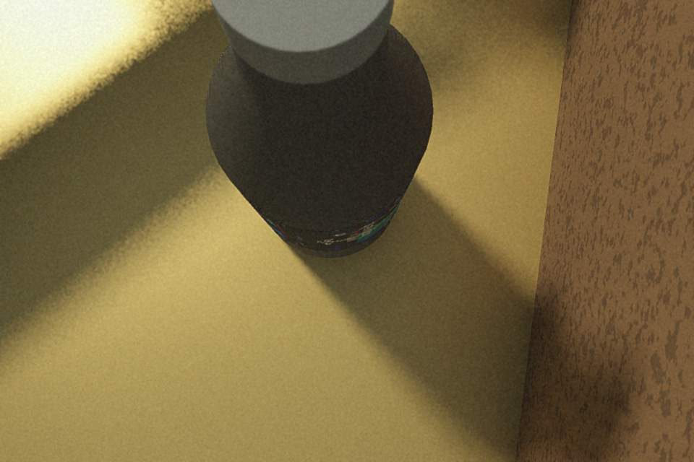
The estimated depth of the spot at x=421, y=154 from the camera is 21.0 cm.
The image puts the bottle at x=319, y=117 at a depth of 15.8 cm.
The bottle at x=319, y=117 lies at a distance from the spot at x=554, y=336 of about 18.0 cm.
